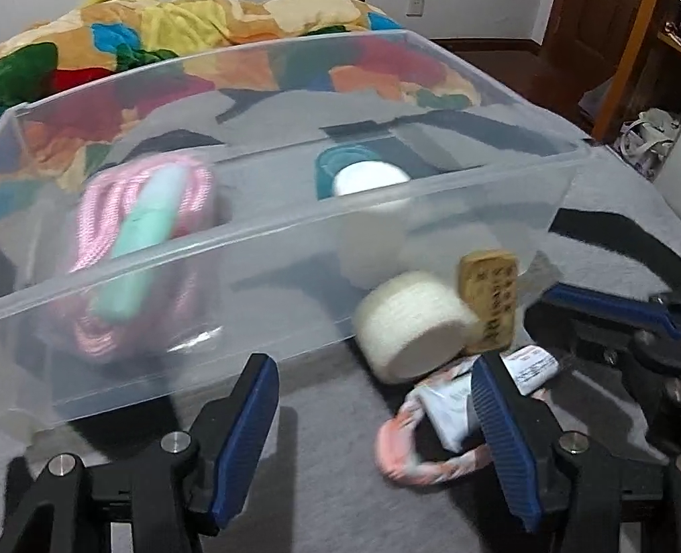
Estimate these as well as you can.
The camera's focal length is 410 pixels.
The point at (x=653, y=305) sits 11.7 cm from the camera.
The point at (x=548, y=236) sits 20.6 cm from the camera.
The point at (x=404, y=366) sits 13.7 cm from the camera.
